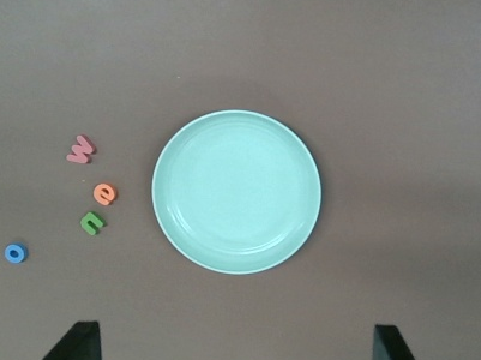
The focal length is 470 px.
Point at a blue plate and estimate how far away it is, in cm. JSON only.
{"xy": [235, 185], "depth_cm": 56.4}
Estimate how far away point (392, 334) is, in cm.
13.7
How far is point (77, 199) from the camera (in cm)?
57.9
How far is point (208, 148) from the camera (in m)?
0.55
